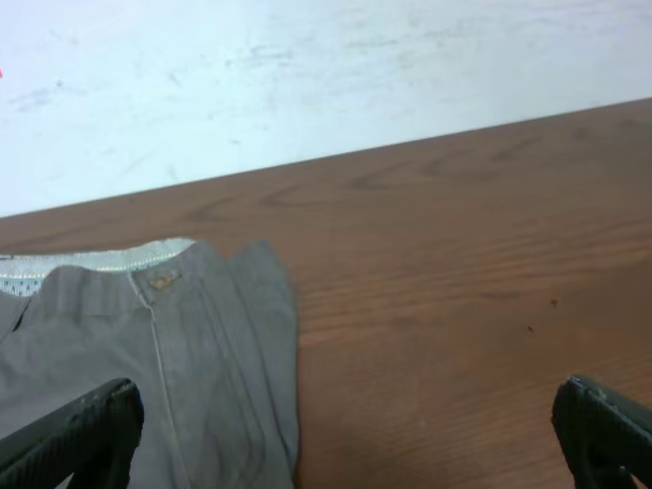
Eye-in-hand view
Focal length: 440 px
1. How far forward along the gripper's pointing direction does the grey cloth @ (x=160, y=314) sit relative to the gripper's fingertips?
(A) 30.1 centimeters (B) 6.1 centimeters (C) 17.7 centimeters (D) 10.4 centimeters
C
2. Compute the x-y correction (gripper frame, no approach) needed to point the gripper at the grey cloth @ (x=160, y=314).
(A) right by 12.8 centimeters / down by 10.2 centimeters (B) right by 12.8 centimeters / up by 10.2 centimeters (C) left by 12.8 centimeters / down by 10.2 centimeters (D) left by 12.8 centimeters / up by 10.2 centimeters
C
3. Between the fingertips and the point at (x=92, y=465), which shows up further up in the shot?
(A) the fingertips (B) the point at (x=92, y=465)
A
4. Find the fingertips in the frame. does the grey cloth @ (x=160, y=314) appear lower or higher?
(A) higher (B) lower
A
